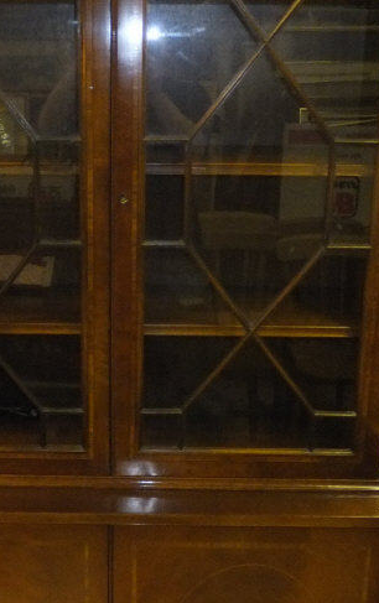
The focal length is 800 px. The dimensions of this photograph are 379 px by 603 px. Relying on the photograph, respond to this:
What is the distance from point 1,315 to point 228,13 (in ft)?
2.22

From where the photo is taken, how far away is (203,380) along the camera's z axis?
5.04 ft

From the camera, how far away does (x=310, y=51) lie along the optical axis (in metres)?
1.43

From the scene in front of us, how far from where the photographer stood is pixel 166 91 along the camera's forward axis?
1.40 meters

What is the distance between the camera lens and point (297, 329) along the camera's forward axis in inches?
59.3

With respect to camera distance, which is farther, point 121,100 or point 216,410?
point 216,410

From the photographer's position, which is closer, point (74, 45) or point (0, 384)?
point (74, 45)

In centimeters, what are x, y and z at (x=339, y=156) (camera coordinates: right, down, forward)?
(26, -25, 143)

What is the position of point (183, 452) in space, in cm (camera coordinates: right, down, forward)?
(-1, 29, 153)

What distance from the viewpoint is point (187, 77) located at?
1406 millimetres

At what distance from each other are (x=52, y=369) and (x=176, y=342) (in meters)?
0.24

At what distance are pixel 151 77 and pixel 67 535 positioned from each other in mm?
854

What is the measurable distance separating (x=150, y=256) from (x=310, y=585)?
699 millimetres

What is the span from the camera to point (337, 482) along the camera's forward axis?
1556 millimetres

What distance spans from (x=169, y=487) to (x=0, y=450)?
13.0 inches

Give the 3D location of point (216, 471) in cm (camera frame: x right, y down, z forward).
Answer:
(5, 32, 153)

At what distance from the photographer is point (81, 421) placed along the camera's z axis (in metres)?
1.53

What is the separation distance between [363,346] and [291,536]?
0.39 m

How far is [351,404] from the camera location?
153 centimetres

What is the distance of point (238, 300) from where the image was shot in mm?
1518
